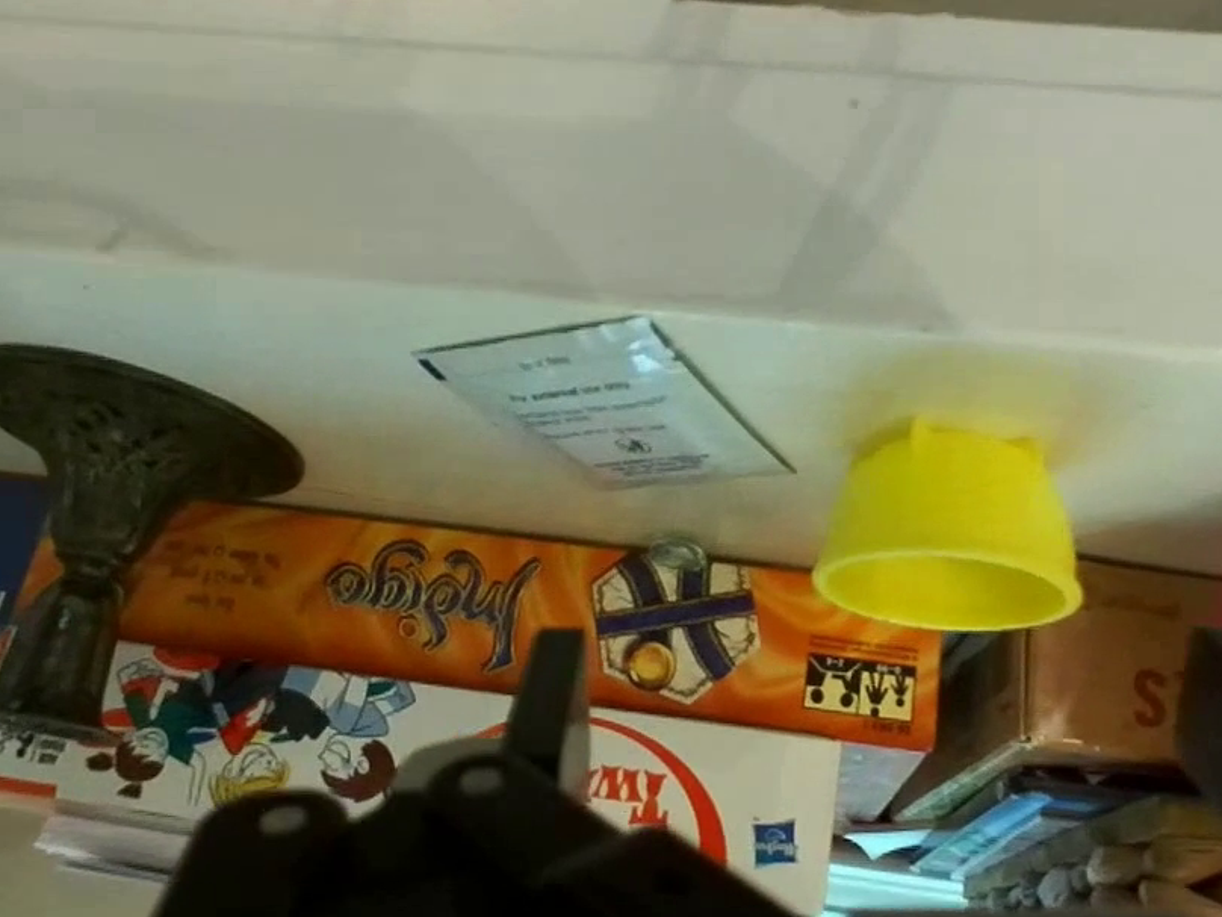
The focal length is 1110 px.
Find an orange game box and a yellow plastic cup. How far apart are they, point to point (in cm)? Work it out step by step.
Orange game box: pixel (283, 586), depth ≈ 36.2 cm
Yellow plastic cup: pixel (949, 548), depth ≈ 22.8 cm
Gap in the image plane ≈ 18.6 cm
Depth gap = 36.2 − 22.8 = 13.4 cm
Total distance = √(gap in the image plane² + depth gap²) = √(18.6² + 13.4²) = 22.9 cm
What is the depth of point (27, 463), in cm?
37.7
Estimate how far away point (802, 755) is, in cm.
32.7
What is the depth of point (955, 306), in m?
0.21
